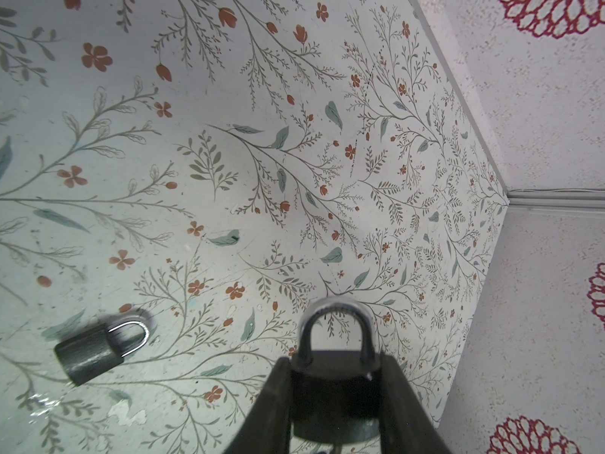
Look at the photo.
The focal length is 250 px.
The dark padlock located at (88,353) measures 1.3 inches across.
